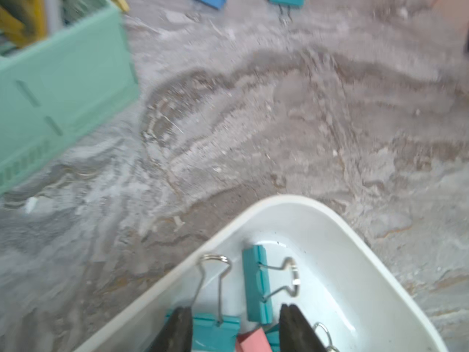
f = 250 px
Operator: if the hand moves 3.2 cm straight ahead, does it still fall short of the blue clip at (259, 309)
Robot: Yes.
Operator: So if I just push forward from here, do I pass within 3 cm of the blue clip at (259, 309)?
Robot: No.
